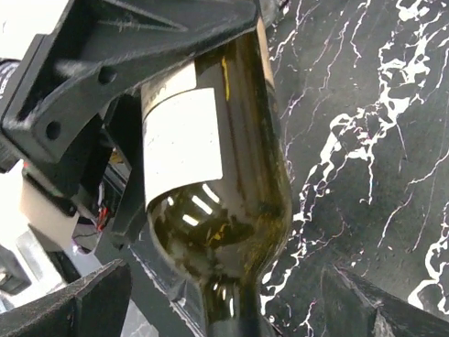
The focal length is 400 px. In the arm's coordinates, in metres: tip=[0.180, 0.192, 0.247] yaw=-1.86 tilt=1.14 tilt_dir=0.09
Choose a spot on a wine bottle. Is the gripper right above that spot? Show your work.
Wine bottle: at (215, 170)
Where the gripper would land: (408, 270)
Offset right in the picture ≈ -0.016 m
Offset up in the picture ≈ 0.043 m
Picture right, in the arm's axes = (cos(yaw), sin(yaw)) = (cos(-1.86), sin(-1.86)) = (-0.285, -0.958)
Picture up, in the arm's axes = (-sin(yaw), cos(yaw)) = (0.958, -0.285)
Move = offset right * picture right + offset up * picture up = -0.016 * (-0.285, -0.958) + 0.043 * (0.958, -0.285) = (0.046, 0.003) m
Target = tip + move = (0.180, 0.192) + (0.046, 0.003) = (0.226, 0.195) m
Distance to move = sqrt(0.046^2 + 0.003^2) = 0.046 m
Lined up (within 0.02 m)? 0.046 >= 0.02, so no
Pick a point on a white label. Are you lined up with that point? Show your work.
White label: at (182, 157)
Where the gripper would land: (408, 270)
Offset right in the picture ≈ -0.029 m
Offset up in the picture ≈ 0.050 m
Picture right, in the arm's axes = (cos(yaw), sin(yaw)) = (cos(-1.86), sin(-1.86)) = (-0.285, -0.958)
Picture up, in the arm's axes = (-sin(yaw), cos(yaw)) = (0.958, -0.285)
Move = offset right * picture right + offset up * picture up = -0.029 * (-0.285, -0.958) + 0.050 * (0.958, -0.285) = (0.056, 0.014) m
Target = tip + move = (0.180, 0.192) + (0.056, 0.014) = (0.236, 0.206) m
Distance to move = sqrt(0.056^2 + 0.014^2) = 0.058 m
Lined up (within 0.02 m)? 0.058 >= 0.02, so no
